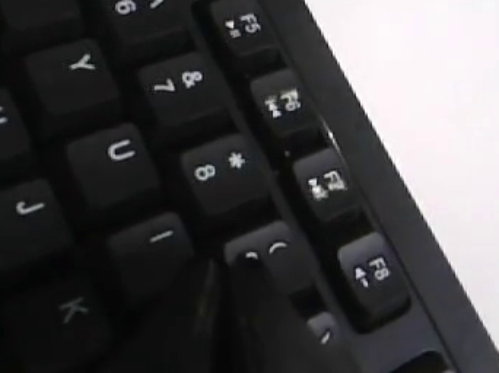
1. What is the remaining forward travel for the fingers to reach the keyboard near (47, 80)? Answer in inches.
Approximately 1.2 inches.
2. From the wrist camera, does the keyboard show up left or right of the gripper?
Left.
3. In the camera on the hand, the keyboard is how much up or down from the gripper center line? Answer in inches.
Up by 1.5 inches.
